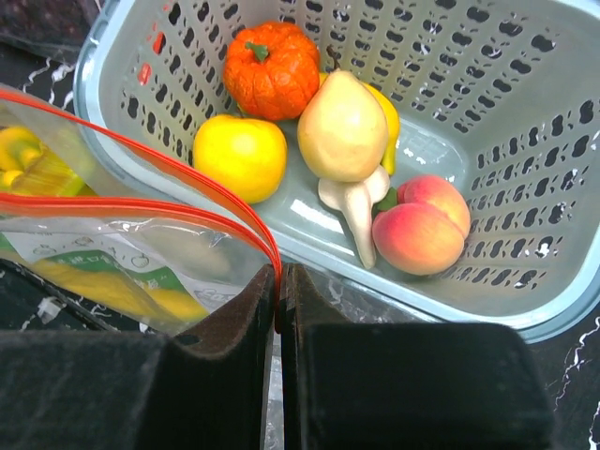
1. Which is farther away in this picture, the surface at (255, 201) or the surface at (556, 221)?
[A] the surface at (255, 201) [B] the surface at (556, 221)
[A] the surface at (255, 201)
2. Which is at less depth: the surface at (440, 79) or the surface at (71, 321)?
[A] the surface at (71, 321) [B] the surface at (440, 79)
[B] the surface at (440, 79)
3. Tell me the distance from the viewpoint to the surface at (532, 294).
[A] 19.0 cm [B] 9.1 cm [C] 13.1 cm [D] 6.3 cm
[A] 19.0 cm
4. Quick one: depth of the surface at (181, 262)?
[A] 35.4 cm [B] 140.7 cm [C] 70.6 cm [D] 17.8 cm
[D] 17.8 cm
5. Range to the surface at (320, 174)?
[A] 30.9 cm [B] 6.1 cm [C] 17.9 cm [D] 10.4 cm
[A] 30.9 cm
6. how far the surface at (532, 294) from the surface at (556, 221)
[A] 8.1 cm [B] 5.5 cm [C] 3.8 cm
[B] 5.5 cm
